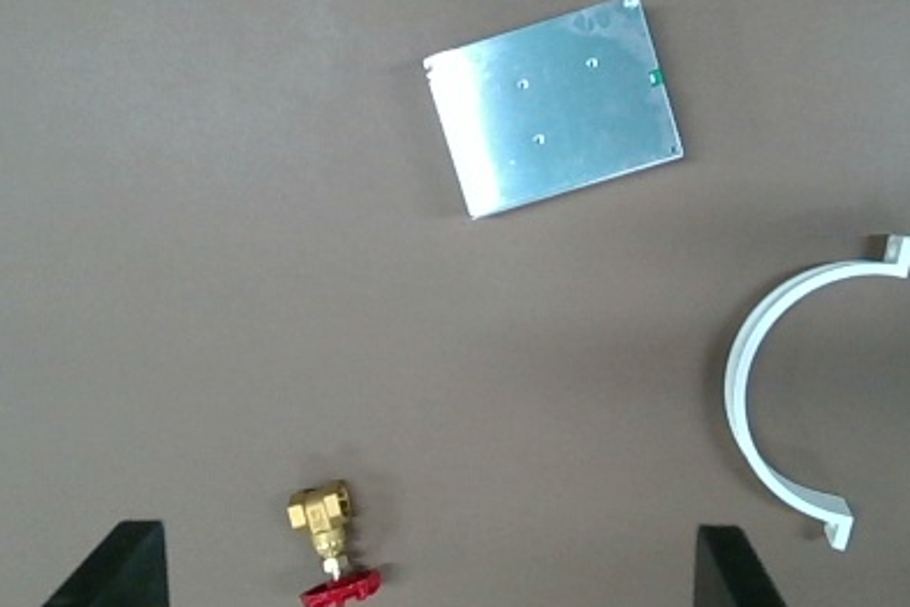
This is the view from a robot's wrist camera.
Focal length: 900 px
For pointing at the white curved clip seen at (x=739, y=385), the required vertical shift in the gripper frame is down.
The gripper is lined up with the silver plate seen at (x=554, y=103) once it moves 0.05 m right and 0.11 m up.
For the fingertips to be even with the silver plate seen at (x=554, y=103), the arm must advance 0.37 m.
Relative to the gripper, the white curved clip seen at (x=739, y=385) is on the right.
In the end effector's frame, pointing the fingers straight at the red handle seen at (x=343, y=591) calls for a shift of 0.08 m left and 0.20 m down.
